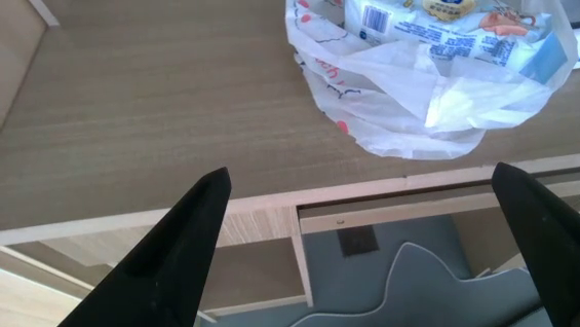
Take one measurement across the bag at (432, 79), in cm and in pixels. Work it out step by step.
Actual span ≈ 26.5 cm
Edge pixels: (306, 79), (566, 79)
Span in pixels = 566 - 306 = 260 px
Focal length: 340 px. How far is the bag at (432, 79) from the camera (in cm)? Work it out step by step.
Distance = focal length · actual span / span in pixels = 340 · 26.5 / 260 = 34.7 cm
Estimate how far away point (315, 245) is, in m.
1.046
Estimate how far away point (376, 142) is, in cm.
35.4
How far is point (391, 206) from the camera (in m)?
0.452
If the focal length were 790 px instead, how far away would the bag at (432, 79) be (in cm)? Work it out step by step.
Distance = focal length · actual span / span in pixels = 790 · 26.5 / 260 = 80.5 cm
